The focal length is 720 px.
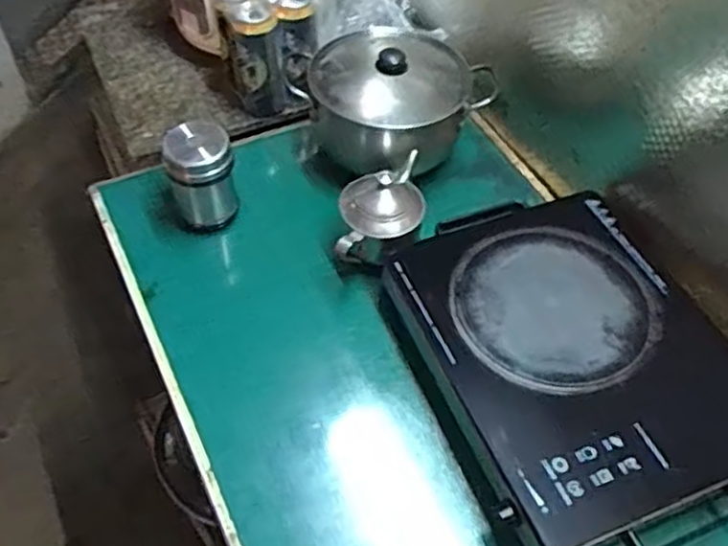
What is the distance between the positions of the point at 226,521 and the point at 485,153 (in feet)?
2.225

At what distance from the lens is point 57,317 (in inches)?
73.90

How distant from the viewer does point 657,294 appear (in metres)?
0.848

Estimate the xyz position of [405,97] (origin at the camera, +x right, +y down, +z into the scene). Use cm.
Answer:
(6.4, -27.0, 110.6)

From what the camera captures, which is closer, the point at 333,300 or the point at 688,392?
the point at 333,300

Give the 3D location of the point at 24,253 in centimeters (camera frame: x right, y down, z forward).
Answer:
(-91.4, -5.3, 193.6)

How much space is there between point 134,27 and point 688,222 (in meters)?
0.993

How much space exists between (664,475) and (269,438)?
1.368 feet

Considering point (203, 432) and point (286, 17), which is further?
point (286, 17)

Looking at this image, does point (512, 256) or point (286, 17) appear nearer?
point (512, 256)

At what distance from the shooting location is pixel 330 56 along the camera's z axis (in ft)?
3.464

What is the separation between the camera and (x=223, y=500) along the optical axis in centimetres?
76.0

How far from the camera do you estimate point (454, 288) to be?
847mm

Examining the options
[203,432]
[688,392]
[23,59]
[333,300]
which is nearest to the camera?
[203,432]

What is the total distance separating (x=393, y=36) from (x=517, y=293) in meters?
0.439

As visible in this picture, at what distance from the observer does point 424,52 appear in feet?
3.380

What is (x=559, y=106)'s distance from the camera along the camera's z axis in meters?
1.145

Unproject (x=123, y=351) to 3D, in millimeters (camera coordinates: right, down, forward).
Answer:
(-615, 199, 1838)

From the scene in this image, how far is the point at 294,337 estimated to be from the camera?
899mm

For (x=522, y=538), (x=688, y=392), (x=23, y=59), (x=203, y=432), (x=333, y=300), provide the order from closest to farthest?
(x=522, y=538) → (x=203, y=432) → (x=333, y=300) → (x=688, y=392) → (x=23, y=59)

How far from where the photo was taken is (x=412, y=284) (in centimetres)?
87.0

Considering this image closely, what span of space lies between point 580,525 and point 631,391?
0.432 metres

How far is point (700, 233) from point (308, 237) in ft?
1.633
